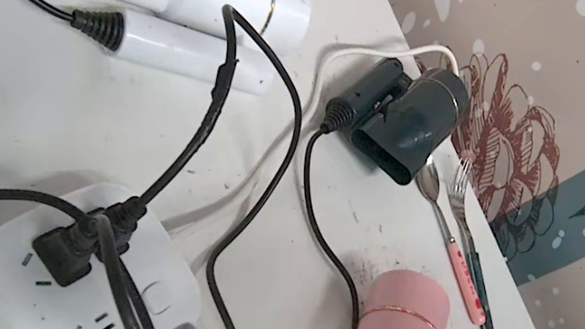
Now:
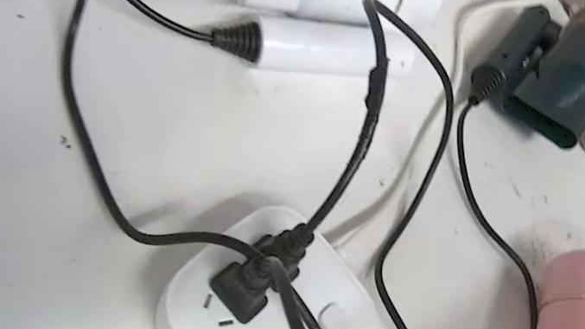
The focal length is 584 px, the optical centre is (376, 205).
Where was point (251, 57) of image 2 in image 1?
[111, 45]
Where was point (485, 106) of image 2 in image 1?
[334, 136]
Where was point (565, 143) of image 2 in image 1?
[402, 179]
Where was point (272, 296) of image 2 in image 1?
[97, 264]
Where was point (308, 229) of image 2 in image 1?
[141, 202]
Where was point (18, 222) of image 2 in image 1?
out of view
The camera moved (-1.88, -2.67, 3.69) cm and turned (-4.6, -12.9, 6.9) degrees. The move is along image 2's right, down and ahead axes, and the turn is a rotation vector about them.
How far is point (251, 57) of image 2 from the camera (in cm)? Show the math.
Match in image 1: (111, 45)
Lens distortion: small, but non-square pixels can throw off triangulation
Estimated depth: about 38.5 cm
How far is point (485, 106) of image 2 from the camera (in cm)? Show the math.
Match in image 1: (334, 136)
Lens distortion: small, but non-square pixels can throw off triangulation
Estimated depth: about 50.4 cm
